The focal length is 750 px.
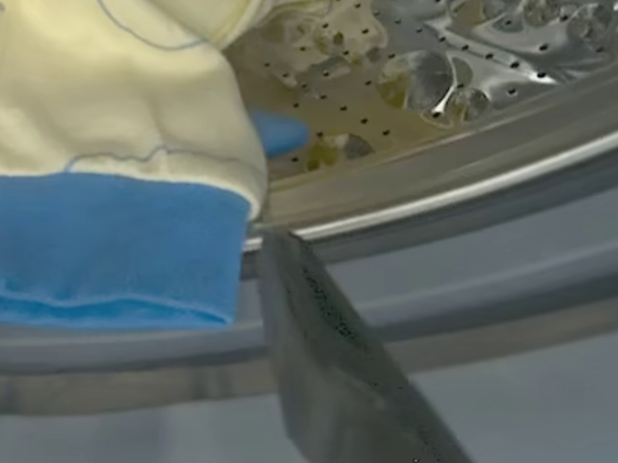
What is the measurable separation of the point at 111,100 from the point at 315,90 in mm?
139

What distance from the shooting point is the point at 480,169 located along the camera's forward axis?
0.166m

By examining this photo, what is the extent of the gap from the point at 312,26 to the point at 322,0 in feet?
0.040

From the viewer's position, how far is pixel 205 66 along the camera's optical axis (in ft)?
0.636

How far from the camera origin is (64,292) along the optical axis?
0.501ft

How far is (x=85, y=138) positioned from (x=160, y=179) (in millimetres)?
21

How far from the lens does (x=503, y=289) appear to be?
0.155 m

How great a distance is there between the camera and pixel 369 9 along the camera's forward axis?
12.34 inches

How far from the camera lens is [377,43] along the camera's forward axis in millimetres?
307

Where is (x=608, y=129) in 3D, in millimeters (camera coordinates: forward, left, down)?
(153, -54, -19)

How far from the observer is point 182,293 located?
0.157 metres

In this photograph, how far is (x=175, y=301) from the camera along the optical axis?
0.156 metres

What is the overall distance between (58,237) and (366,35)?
0.188 m

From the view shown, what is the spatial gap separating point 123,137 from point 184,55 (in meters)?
0.034

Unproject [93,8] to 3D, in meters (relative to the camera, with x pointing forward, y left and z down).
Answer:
(0.188, 0.056, -0.059)

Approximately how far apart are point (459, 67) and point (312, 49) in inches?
2.29

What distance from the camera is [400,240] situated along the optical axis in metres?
0.166

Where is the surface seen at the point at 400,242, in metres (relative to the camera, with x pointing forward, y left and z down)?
(0.165, -0.018, 0.002)
